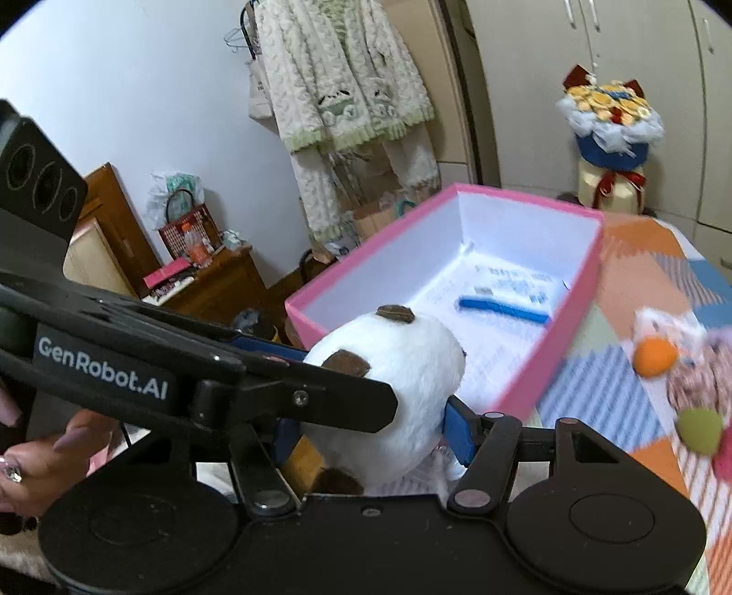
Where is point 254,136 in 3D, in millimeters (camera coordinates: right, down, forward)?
(-544, -874, 1361)

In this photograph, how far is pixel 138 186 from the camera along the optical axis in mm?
1098

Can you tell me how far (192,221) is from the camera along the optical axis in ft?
4.01

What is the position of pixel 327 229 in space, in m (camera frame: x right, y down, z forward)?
(-0.147, -0.322, 1.140)

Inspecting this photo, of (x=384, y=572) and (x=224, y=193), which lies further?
(x=224, y=193)

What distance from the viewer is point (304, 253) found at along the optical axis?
1776 mm

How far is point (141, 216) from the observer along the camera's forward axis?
3.794ft

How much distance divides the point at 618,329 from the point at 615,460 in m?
0.34

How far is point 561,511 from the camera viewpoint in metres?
0.05

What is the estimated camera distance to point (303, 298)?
314mm

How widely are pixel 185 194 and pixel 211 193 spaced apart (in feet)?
0.62

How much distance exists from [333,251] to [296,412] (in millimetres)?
1439

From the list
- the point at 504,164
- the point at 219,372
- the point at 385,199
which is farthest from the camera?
the point at 385,199

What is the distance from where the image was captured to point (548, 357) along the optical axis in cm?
23.6

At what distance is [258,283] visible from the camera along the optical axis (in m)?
1.27

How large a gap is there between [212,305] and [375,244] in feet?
3.23

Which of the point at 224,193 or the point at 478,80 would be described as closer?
the point at 478,80
